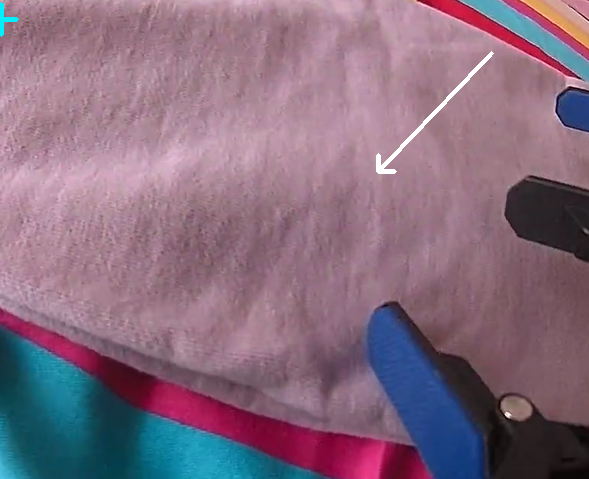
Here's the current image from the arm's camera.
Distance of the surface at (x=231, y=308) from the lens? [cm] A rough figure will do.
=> 11
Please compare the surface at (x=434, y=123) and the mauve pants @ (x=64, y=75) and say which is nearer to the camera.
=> mauve pants @ (x=64, y=75)
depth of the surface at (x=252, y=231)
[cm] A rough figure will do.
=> 12
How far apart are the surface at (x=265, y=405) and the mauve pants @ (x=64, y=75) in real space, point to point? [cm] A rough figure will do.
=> 11
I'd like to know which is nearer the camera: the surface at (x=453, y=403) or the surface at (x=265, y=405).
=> surface at (x=453, y=403)
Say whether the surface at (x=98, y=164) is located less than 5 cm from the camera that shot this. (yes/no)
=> No
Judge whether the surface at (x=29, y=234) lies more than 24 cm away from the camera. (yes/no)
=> No
